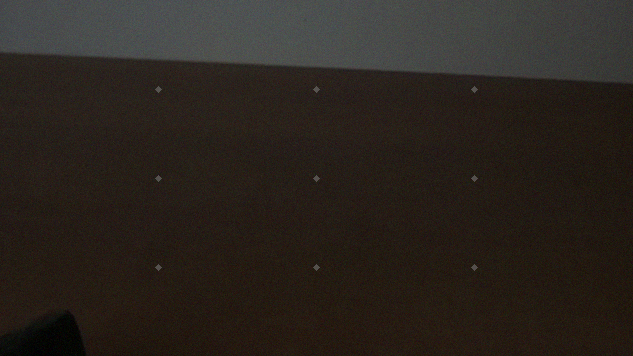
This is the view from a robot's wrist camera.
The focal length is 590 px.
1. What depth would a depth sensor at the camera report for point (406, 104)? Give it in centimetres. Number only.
55.5
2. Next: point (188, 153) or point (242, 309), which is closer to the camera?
point (242, 309)
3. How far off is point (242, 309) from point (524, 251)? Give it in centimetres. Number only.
18.1
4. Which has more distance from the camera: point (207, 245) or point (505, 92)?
point (505, 92)
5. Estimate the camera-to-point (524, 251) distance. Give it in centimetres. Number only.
37.6
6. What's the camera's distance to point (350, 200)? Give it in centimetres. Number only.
42.8
